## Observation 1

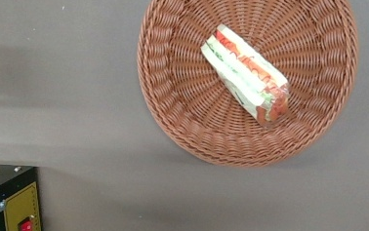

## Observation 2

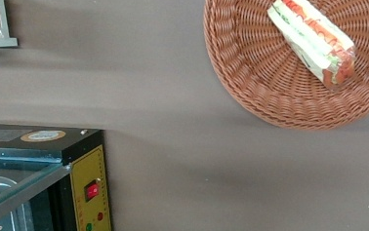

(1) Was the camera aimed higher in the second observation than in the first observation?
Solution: No
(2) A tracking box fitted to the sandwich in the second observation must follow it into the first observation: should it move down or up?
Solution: Down
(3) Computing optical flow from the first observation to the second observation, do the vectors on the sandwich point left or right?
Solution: Right
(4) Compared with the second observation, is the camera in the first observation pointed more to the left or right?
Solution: Right
